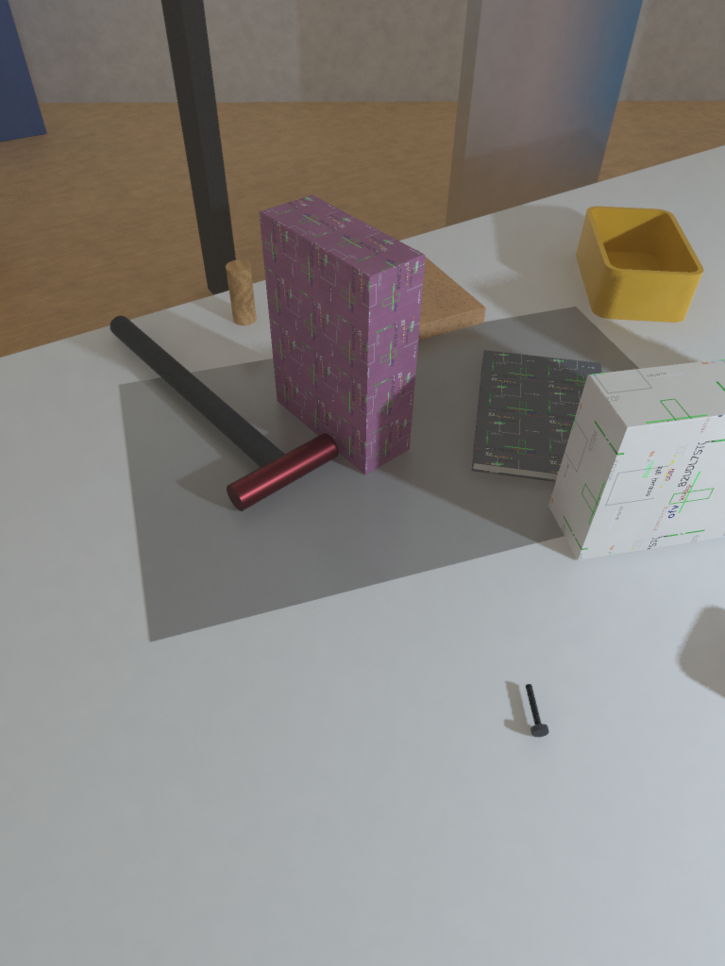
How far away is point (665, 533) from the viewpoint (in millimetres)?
583

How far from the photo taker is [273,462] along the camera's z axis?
0.630 meters

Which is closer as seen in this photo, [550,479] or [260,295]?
[550,479]

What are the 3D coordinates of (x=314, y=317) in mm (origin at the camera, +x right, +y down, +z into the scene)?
(-41, -144, 596)

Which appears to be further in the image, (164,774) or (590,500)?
(590,500)

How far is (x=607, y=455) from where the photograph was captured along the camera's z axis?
512 millimetres

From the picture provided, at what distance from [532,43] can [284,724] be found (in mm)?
2064

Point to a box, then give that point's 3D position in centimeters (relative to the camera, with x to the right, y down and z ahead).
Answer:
(343, 326), at (-1.6, -13.0, 56.8)

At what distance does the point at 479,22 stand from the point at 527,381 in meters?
1.506

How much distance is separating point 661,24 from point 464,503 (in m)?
3.980

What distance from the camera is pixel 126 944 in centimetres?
38.7

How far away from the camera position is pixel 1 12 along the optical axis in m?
2.908

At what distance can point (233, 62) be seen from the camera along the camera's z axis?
3.517 meters

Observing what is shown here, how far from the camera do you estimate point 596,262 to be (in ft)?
2.853

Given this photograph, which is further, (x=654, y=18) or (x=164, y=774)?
(x=654, y=18)

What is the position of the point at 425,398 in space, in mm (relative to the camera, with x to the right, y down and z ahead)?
(68, -91, 742)

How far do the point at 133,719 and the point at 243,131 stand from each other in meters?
3.435

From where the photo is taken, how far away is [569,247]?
3.276 feet

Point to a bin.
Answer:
[637,250]
